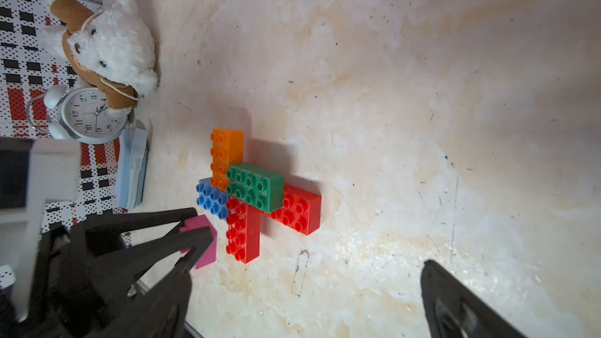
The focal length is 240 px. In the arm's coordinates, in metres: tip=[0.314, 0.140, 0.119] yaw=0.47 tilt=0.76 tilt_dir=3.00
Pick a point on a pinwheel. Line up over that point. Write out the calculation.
Pinwheel: at (254, 194)
Going straight down, the gripper lands at: (391, 209)
Error right in the picture ≈ -0.118 m
Error up in the picture ≈ -0.001 m
Picture right, in the arm's axes = (cos(yaw), sin(yaw)) = (cos(0.47), sin(0.47)) = (0.892, 0.453)
Picture up, in the arm's axes = (-sin(yaw), cos(yaw)) = (-0.453, 0.892)
Move = error right × picture right + error up × picture up = -0.118 × (0.892, 0.453) + (-0.001) × (-0.453, 0.892) = (-0.105, -0.054) m
Goal = tip + move = (0.314, 0.140) + (-0.105, -0.054) = (0.209, 0.086) m
Distance to move = √((-0.105)² + (-0.054)²) = 0.118 m
Lined up before the move (within 0.02 m)? 0.118 ≥ 0.02, so no
